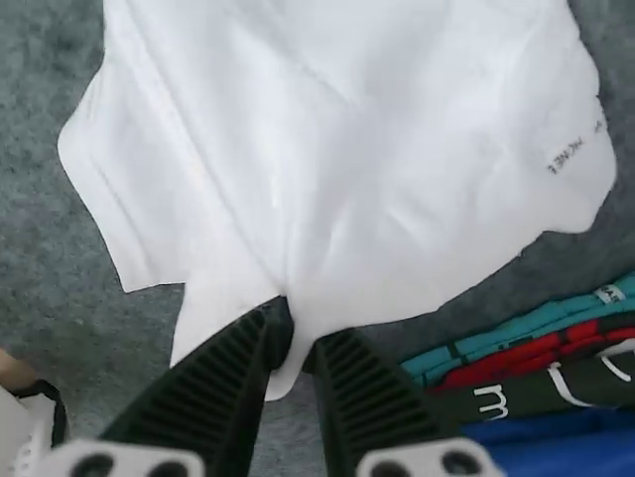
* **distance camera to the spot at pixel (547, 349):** 8.8 inches
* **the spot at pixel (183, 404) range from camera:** 3.5 inches
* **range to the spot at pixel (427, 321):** 9.6 inches
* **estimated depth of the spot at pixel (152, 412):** 3.3 inches
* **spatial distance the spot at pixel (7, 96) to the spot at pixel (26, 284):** 3.6 inches
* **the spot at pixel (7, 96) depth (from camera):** 7.5 inches
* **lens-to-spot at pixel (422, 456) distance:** 2.9 inches
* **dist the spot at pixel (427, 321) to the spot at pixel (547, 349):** 2.3 inches
